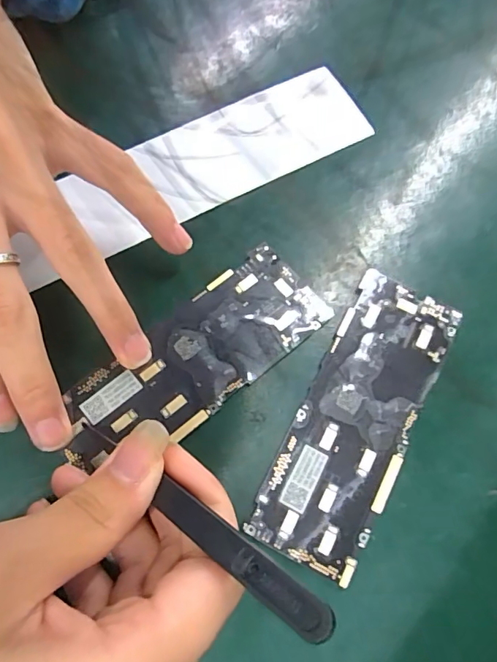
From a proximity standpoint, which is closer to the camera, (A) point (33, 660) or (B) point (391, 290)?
(A) point (33, 660)

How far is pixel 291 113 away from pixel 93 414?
0.981ft

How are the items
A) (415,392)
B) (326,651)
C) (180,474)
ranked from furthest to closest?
(415,392)
(326,651)
(180,474)

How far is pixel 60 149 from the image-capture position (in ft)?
0.584

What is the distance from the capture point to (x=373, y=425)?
0.202 meters

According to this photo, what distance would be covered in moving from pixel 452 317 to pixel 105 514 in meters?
0.168

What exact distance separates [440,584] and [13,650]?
0.154m

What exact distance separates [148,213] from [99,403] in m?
0.081

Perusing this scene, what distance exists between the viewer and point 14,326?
158mm

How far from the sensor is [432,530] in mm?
191

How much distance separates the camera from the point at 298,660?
168 millimetres

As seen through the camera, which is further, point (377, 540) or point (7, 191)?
point (377, 540)

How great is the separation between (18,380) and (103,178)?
8.6 cm

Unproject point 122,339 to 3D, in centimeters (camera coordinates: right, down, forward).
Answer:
(-5.1, 0.4, 18.4)

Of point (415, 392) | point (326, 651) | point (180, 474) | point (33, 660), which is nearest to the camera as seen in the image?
point (33, 660)

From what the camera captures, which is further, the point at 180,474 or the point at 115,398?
the point at 115,398

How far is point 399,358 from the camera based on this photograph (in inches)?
8.37

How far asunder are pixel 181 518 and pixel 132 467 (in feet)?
0.071

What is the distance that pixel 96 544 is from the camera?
0.129m

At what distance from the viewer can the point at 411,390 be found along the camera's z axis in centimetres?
20.9

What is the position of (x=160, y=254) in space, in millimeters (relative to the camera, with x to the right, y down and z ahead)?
(-41, -34, 214)

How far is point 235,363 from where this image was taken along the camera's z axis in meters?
0.201

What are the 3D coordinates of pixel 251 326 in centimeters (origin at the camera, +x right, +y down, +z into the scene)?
(0.0, -0.1, 20.9)
